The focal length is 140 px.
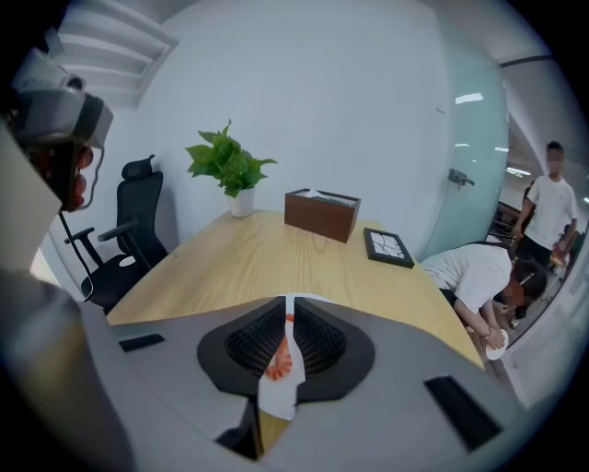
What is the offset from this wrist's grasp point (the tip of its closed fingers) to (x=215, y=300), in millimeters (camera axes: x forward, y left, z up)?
(80, 112, -53)

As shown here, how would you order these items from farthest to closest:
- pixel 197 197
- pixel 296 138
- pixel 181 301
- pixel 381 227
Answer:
pixel 197 197, pixel 296 138, pixel 381 227, pixel 181 301

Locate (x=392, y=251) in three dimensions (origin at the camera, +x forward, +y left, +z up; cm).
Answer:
(31.2, -25.7, -4.9)

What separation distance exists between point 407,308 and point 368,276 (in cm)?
9.4

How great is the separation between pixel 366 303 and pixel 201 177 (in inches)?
42.93

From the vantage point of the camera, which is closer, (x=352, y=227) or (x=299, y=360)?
(x=299, y=360)

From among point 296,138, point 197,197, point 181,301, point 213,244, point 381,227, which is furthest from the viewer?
point 197,197

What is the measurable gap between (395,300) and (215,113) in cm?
112.9

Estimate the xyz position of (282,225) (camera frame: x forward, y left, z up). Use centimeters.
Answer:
(43.6, 3.4, 2.2)

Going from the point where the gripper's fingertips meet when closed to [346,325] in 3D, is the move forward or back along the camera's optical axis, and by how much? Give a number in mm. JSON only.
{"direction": "back", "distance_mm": 42}

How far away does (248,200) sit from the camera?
18.05 inches

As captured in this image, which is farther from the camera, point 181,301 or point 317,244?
point 317,244

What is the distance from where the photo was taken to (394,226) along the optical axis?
2.677 ft

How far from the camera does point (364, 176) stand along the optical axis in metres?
0.712

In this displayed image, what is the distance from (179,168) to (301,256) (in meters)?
1.099

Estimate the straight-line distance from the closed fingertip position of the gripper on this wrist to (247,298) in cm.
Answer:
12.2

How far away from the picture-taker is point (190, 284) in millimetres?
206

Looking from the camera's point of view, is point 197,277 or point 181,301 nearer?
point 181,301

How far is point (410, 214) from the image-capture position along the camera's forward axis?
762mm

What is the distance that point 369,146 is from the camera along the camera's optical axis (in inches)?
24.86

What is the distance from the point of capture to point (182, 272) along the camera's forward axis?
0.747 ft

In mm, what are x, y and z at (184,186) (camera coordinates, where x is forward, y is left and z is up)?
(858, 806, 339)

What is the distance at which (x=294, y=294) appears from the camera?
0.649 ft

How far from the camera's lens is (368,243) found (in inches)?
13.12

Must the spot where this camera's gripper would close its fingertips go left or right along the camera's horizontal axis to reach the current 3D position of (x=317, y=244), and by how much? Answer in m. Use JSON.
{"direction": "right", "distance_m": 0.068}

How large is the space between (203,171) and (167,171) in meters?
0.930

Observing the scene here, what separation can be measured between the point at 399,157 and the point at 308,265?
0.842 metres
